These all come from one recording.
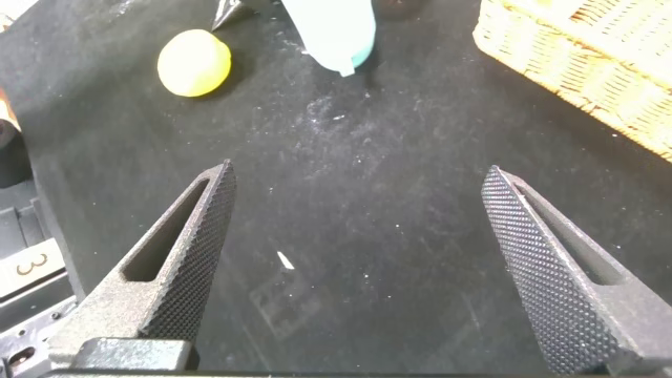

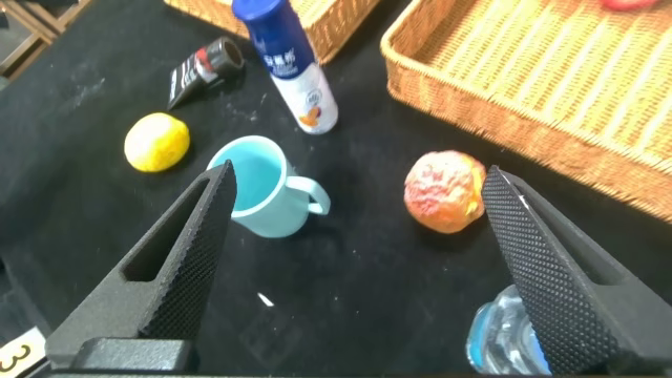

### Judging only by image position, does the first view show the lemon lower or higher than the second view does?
Higher.

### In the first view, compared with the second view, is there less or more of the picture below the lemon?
More.

